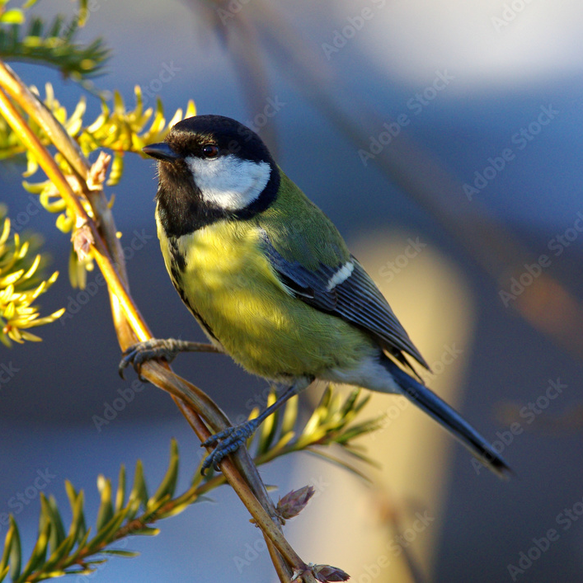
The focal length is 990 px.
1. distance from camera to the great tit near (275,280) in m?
0.257 m
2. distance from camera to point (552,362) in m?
0.382 m
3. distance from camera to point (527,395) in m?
0.374 m
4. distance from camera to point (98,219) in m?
0.186 m
